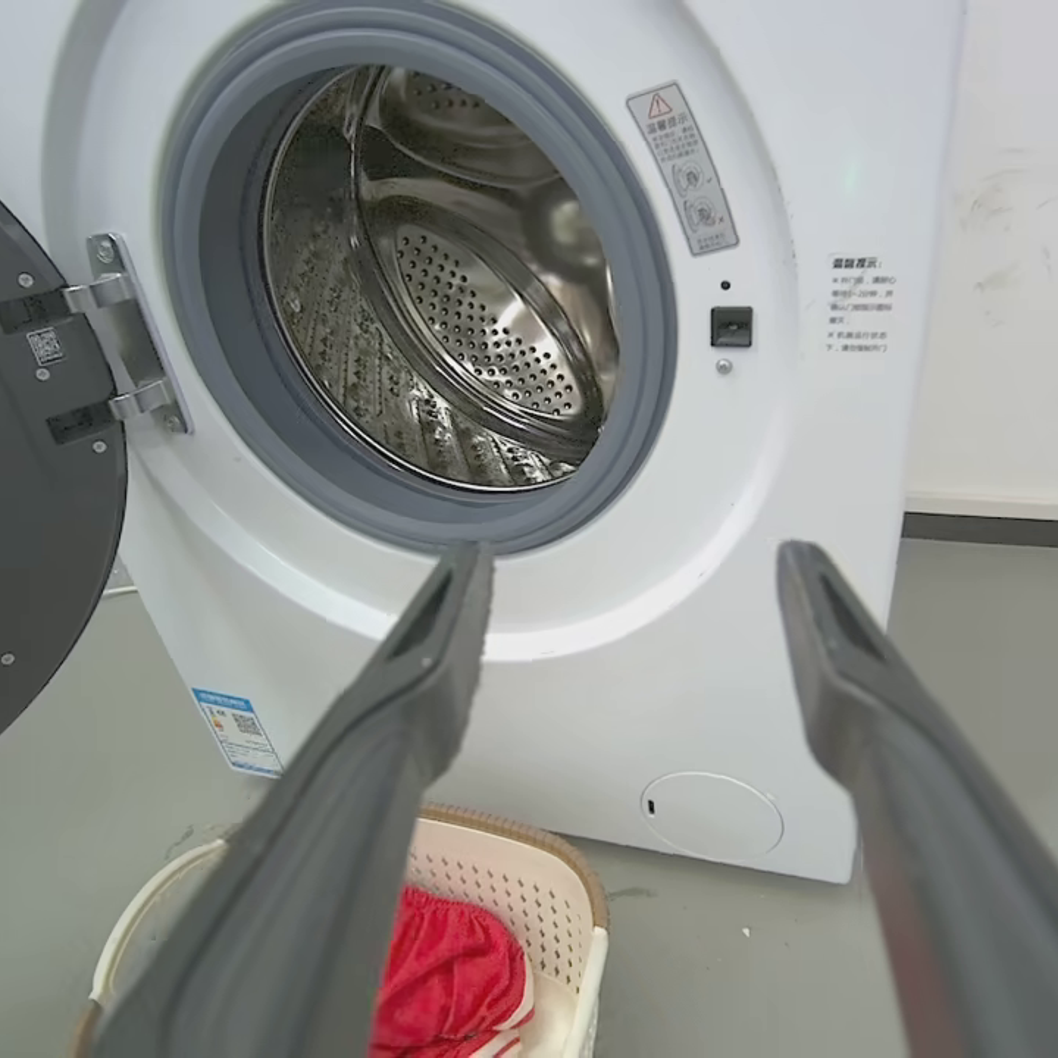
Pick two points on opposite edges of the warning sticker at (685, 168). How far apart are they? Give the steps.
True size ≈ 8.2 cm
Edges: (652, 90), (720, 248)
Apparent size = sqrt((720 - 652)^2 + (248 - 90)^2) = 172 px
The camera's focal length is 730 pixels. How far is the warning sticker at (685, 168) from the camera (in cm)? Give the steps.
Depth = focal length * true size / apparent size = 730 * 8.2 / 172 = 34.8 cm
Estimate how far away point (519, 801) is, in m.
0.652
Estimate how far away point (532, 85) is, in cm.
36.3
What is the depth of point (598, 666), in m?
0.536
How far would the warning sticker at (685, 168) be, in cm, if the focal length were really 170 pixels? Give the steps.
Depth = focal length * true size / apparent size = 170 * 8.2 / 172 = 8.1 cm
